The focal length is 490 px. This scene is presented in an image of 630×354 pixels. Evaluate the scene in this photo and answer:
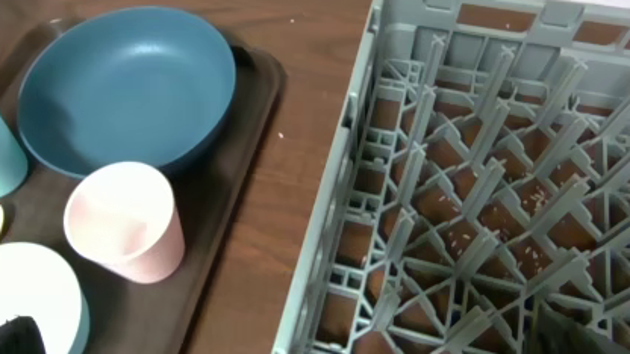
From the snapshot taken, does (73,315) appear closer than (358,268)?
Yes

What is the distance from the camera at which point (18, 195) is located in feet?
1.41

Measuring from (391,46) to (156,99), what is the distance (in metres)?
0.23

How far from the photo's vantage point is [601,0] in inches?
20.35

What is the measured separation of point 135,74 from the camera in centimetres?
49.3

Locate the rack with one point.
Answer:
[508,180]

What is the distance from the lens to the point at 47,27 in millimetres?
525

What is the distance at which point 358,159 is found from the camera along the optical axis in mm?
425

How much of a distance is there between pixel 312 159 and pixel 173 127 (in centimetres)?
13.7

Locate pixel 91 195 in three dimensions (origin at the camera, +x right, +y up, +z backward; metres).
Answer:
(-0.161, -0.014, -0.341)

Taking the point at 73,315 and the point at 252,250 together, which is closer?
the point at 73,315

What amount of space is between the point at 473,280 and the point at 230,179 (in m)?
0.22

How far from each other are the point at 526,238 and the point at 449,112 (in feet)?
0.44

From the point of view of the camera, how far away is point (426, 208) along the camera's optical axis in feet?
1.38

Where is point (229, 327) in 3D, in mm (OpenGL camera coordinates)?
(-67, -117, -377)

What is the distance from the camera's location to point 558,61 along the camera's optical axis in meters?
0.45

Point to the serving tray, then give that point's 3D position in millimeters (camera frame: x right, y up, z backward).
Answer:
[156,316], at (-125, -111, -378)

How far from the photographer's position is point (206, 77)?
1.569 feet
